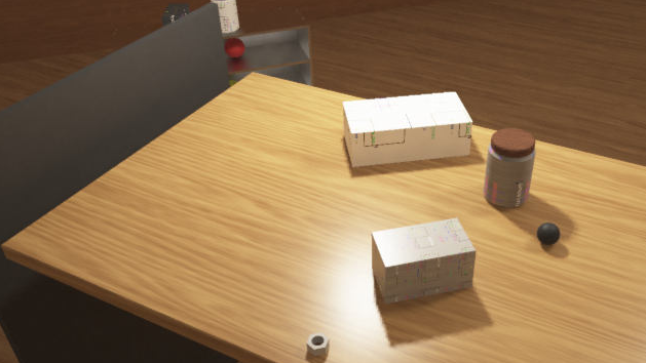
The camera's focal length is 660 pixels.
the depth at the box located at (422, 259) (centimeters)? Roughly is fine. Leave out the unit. 89
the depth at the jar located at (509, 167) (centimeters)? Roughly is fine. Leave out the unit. 103
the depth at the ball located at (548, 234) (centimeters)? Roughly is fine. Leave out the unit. 98
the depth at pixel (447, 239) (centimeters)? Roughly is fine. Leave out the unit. 92
